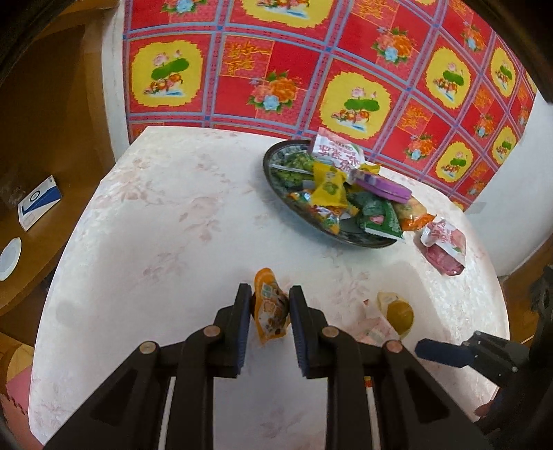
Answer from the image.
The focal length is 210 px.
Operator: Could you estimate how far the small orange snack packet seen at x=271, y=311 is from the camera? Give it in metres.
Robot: 0.109 m.
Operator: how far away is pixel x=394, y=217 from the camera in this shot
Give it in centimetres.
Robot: 17.4 cm.
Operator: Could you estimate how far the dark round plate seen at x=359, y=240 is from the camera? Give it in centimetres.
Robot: 17.6 cm.
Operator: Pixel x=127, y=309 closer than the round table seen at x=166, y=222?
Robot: Yes.
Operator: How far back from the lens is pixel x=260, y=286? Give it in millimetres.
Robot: 113 mm.
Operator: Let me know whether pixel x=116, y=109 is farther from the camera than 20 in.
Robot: No.
